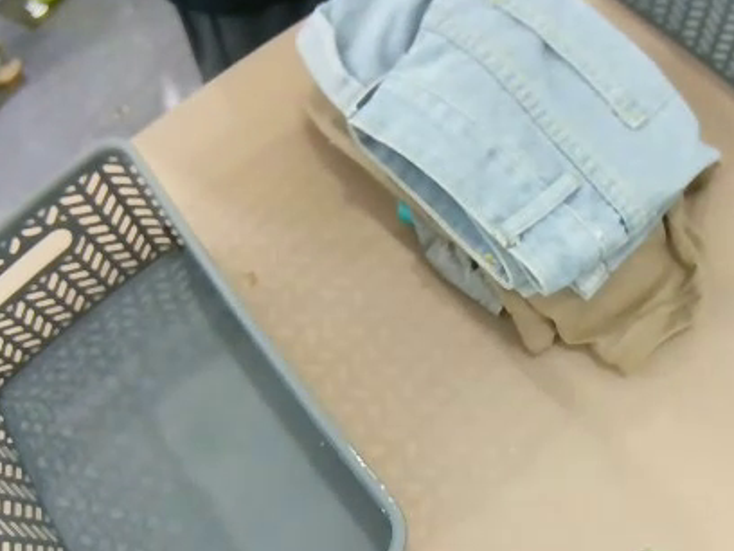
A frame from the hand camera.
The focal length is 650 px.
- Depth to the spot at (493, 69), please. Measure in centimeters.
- Roughly 38.2 cm
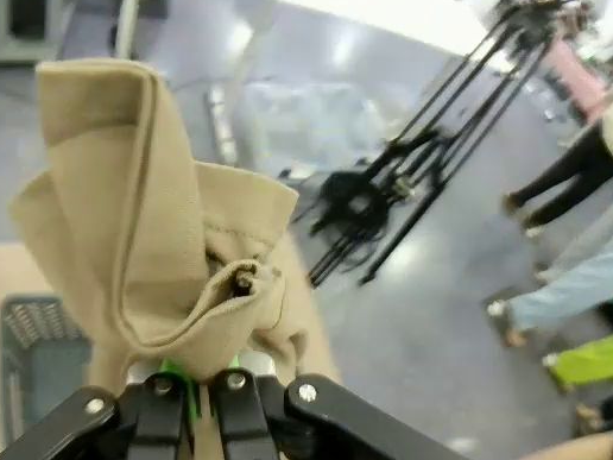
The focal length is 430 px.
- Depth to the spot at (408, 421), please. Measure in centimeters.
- Roughly 153.5 cm
